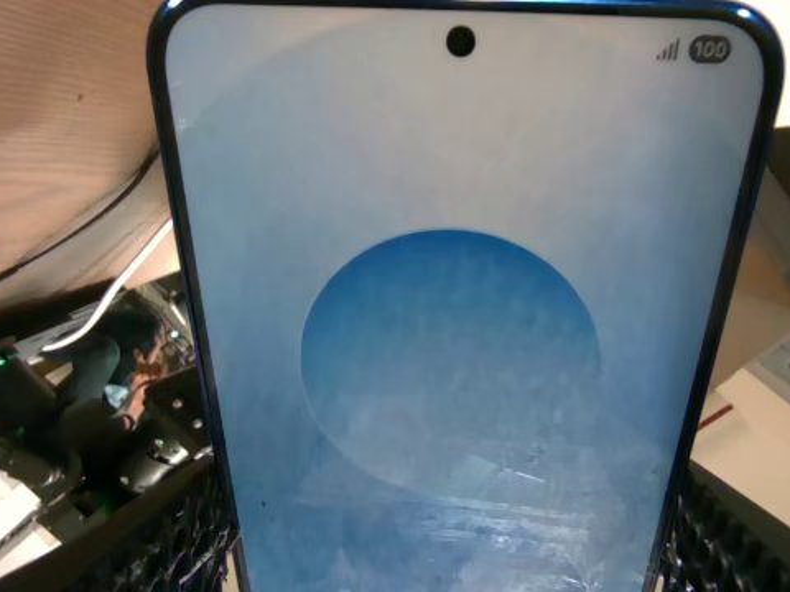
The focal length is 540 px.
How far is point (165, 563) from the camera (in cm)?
7.3
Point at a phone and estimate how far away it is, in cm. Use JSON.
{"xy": [464, 170], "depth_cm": 6.7}
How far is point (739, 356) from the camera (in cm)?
98.8
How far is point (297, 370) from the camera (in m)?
0.079
